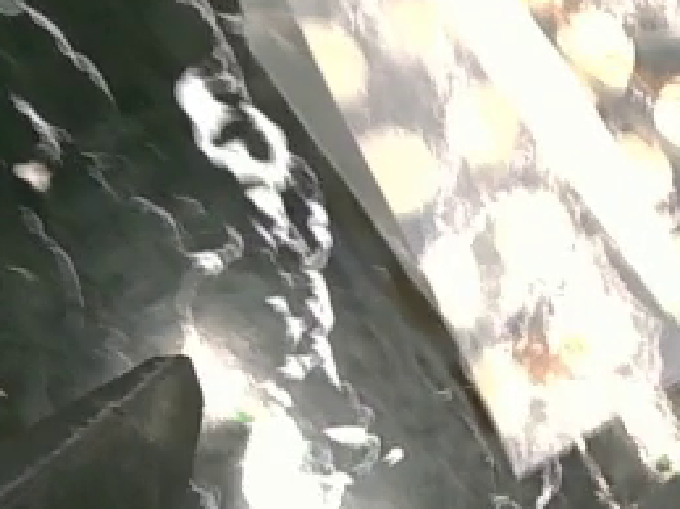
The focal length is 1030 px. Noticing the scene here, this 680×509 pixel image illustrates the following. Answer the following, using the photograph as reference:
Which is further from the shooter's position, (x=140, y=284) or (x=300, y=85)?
(x=300, y=85)

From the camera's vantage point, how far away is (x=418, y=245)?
34.6 centimetres

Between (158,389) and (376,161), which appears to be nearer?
(158,389)

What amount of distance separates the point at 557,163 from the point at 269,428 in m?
0.14

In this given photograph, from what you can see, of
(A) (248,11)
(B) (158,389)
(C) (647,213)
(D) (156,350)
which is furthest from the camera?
(C) (647,213)

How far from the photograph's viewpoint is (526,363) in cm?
34.9

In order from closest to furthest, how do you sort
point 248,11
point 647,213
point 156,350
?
point 156,350 → point 248,11 → point 647,213

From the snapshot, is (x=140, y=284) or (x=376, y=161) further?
(x=376, y=161)

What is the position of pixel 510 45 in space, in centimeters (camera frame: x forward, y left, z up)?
(36.4, -6.2, 7.5)

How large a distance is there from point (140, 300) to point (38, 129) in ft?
0.20

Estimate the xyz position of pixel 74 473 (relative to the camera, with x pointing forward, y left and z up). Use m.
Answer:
(0.106, 0.026, -0.022)

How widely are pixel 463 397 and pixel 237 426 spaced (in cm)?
7.6

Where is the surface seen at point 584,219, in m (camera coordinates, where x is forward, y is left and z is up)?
(0.363, -0.088, 0.013)

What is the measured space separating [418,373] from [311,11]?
127mm

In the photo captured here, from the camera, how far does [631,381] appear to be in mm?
359

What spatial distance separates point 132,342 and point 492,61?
0.16 metres

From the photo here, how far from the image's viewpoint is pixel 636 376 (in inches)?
14.17

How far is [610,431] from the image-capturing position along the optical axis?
1.162ft

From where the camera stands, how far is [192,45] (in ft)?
1.10

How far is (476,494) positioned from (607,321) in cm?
7.9

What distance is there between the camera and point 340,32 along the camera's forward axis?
35.0cm

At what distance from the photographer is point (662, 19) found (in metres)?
0.38

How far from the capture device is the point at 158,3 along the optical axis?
1.101 feet
